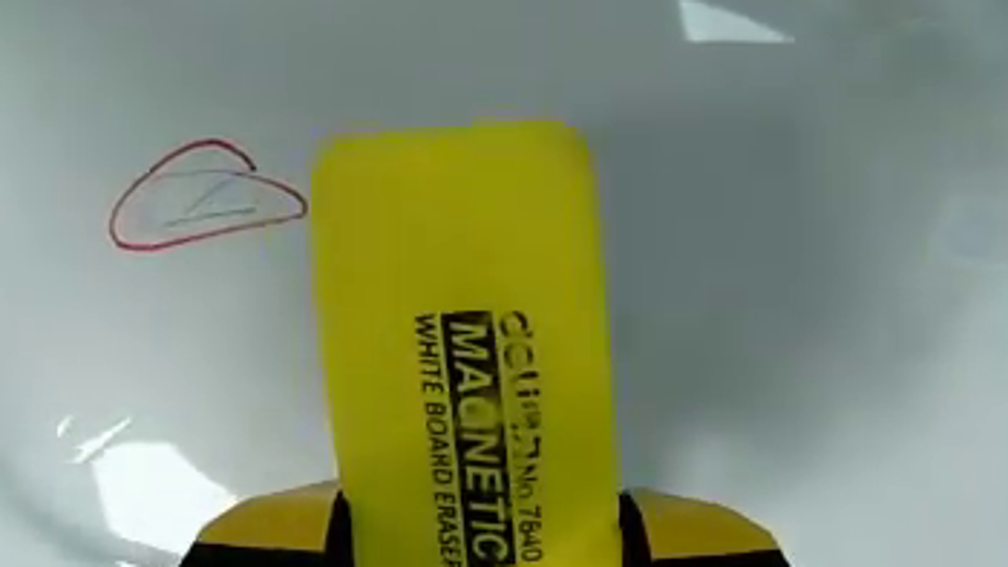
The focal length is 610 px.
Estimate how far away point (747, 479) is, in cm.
14.9
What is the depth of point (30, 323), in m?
0.140
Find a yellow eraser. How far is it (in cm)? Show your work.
Location: (456, 234)
Edges: (332, 426), (608, 405)
Size in pixels = sqrt((608 - 332)^2 + (426 - 405)^2) = 277 px
True size: about 4.6 cm
Distance from the camera = focal length * true size / size in pixels = 610 * 4.6 / 277 = 10.1 cm
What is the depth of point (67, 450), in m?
0.136
